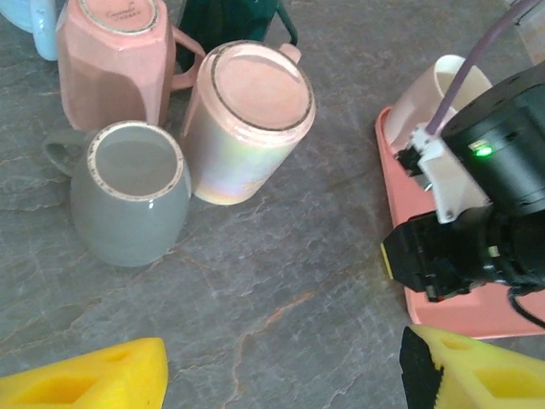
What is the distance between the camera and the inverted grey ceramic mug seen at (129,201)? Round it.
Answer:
0.21 m
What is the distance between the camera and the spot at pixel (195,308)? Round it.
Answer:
0.30 m
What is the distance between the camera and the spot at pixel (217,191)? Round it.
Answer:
0.31 m
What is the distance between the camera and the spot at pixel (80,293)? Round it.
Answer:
0.27 m
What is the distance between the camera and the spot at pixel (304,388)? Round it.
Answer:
0.31 m
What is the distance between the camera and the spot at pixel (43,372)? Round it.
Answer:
0.07 m
